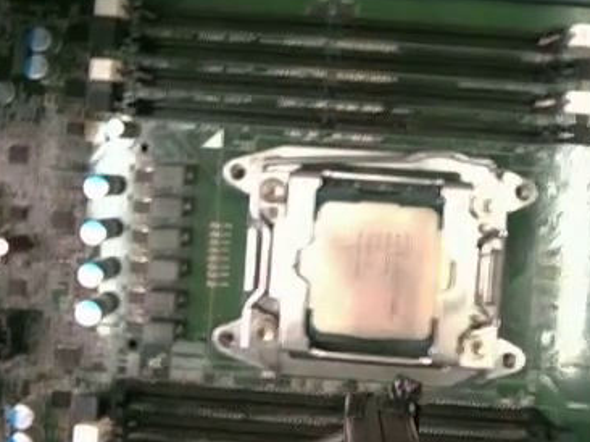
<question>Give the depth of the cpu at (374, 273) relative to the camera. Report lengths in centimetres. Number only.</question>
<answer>20.8</answer>
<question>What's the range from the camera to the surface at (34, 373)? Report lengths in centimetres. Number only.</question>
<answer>22.9</answer>
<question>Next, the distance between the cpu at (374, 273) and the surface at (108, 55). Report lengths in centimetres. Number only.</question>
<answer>10.9</answer>
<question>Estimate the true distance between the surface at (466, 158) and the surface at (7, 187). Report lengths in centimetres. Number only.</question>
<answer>15.6</answer>
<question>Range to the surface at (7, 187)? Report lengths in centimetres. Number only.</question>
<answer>22.4</answer>
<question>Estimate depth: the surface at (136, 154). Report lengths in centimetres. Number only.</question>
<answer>21.9</answer>
